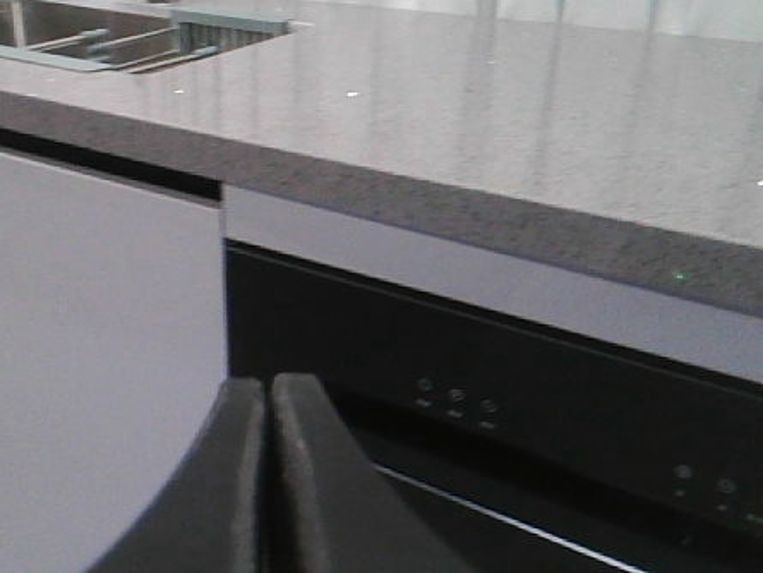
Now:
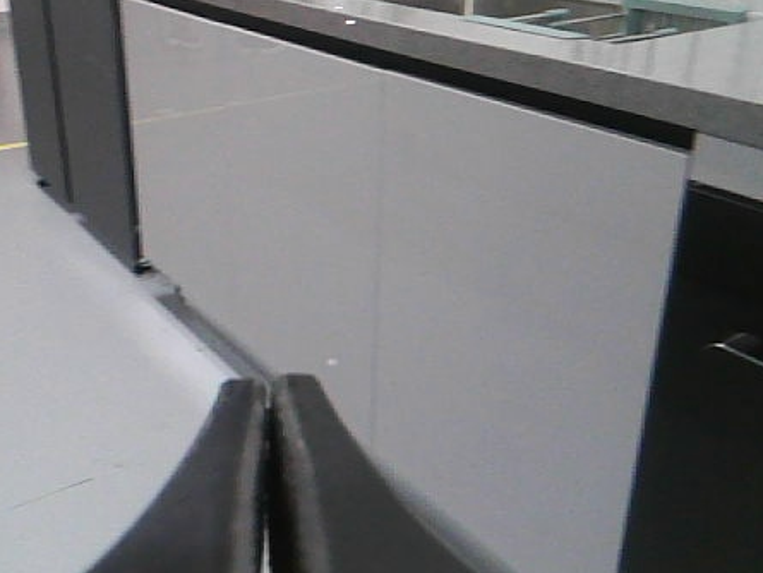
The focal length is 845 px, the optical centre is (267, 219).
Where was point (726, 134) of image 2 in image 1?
[249, 185]
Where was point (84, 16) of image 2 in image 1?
out of view
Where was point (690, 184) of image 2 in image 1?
[226, 242]
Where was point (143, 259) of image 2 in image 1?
out of view
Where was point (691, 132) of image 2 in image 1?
[217, 184]
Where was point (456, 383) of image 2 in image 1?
[40, 488]
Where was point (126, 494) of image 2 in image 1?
out of view
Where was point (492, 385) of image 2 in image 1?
[77, 486]
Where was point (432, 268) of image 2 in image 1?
out of view
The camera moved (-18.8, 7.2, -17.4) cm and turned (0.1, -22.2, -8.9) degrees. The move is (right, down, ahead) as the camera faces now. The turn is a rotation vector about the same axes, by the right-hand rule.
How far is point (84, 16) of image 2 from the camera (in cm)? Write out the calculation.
Same point in image 1: out of view, so can't triangulate
Depth: about 218.4 cm
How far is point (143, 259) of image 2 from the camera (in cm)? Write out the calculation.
Same point in image 1: out of view, so can't triangulate
Depth: about 229.8 cm
